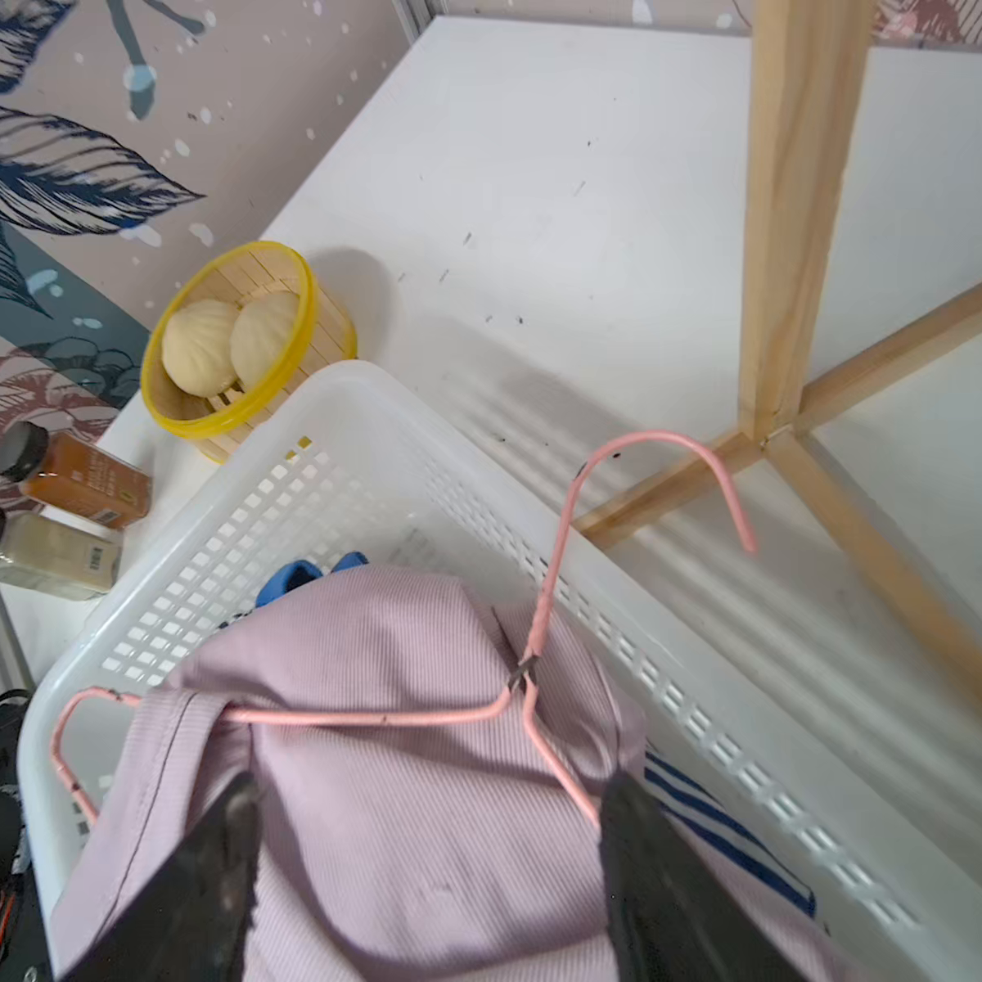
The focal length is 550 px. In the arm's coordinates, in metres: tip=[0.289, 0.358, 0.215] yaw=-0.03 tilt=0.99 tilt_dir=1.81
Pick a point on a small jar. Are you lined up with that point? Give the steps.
Small jar: at (28, 550)
Going straight down, the gripper lands at: (545, 797)
Gap right in the picture ≈ -0.379 m
Gap up in the picture ≈ 0.145 m
Picture right, in the arm's axes = (cos(yaw), sin(yaw)) = (cos(-0.03), sin(-0.03)) = (1.000, -0.030)
Picture up, in the arm's axes = (-sin(yaw), cos(yaw)) = (0.030, 1.000)
Move = gap right × picture right + gap up × picture up = -0.379 × (1.000, -0.030) + 0.145 × (0.030, 1.000) = (-0.375, 0.156) m
Target = tip + move = (0.289, 0.358) + (-0.375, 0.156) = (-0.086, 0.514) m
Length of the move = √((-0.375)² + 0.156²) = 0.406 m
Lined up (within 0.02 m)? 0.406 ≥ 0.02, so no
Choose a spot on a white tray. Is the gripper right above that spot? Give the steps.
White tray: at (355, 472)
Going straight down, the gripper lands at: (545, 797)
Gap right in the picture ≈ -0.105 m
Gap up in the picture ≈ 0.153 m
Picture right, in the arm's axes = (cos(yaw), sin(yaw)) = (cos(-0.03), sin(-0.03)) = (1.000, -0.030)
Picture up, in the arm's axes = (-sin(yaw), cos(yaw)) = (0.030, 1.000)
Move = gap right × picture right + gap up × picture up = -0.105 × (1.000, -0.030) + 0.153 × (0.030, 1.000) = (-0.100, 0.156) m
Target = tip + move = (0.289, 0.358) + (-0.100, 0.156) = (0.189, 0.514) m
Length of the move = √((-0.100)² + 0.156²) = 0.185 m
Lined up (within 0.02 m)? 0.185 ≥ 0.02, so no
